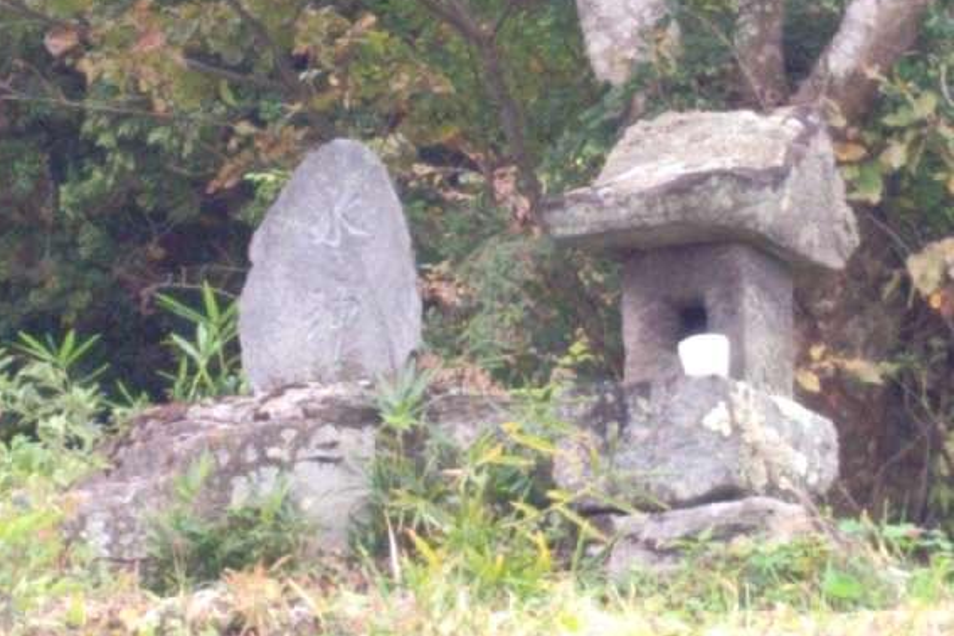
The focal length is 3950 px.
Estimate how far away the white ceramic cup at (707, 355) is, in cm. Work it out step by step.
Endpoints: (677, 354), (731, 354)
Physical size ~ 14.8 cm
Apparent size = 731 - 677 = 54 px
Distance from the camera = focal length * physical size / apparent size = 3950 * 14.8 / 54 = 1082.6 cm
